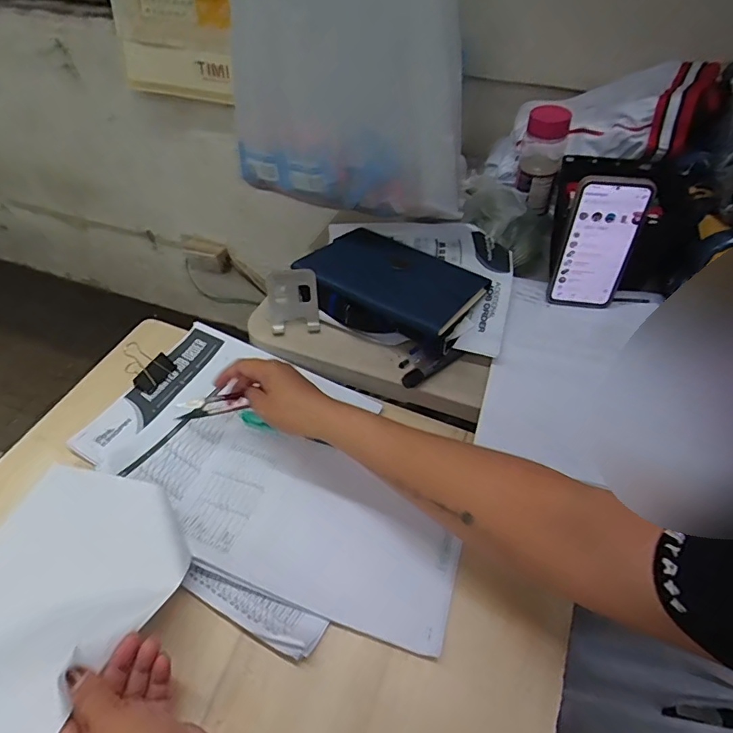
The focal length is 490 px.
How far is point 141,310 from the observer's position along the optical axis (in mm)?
1734

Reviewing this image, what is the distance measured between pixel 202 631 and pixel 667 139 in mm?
798

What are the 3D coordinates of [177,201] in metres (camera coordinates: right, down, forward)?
(-0.531, -0.464, 1.368)

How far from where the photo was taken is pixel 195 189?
131.0cm

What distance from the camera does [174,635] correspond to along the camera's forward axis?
42.5cm

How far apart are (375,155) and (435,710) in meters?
0.562

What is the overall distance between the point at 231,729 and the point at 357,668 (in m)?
0.108

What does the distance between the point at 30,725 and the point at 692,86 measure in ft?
3.211

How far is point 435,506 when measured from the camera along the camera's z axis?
1.344 ft

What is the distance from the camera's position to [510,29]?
87.2cm

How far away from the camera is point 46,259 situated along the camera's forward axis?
1.857 m

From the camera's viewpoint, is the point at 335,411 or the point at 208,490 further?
the point at 208,490

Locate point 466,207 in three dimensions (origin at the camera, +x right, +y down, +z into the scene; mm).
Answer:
(135, -214, 656)

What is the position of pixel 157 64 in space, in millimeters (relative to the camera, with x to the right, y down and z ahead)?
(-461, -665, 1074)

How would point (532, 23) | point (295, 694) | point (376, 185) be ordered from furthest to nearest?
point (532, 23), point (376, 185), point (295, 694)

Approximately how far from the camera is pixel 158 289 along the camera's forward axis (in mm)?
1745

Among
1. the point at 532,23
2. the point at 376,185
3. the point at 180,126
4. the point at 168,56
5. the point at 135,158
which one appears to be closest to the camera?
the point at 376,185

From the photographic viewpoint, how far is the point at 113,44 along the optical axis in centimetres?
108.2

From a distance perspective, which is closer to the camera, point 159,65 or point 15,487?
point 15,487

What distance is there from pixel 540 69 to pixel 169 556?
1.038 metres

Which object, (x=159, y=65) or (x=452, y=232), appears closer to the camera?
(x=452, y=232)

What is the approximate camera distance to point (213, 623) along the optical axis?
1.415 ft

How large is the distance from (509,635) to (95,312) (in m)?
1.754
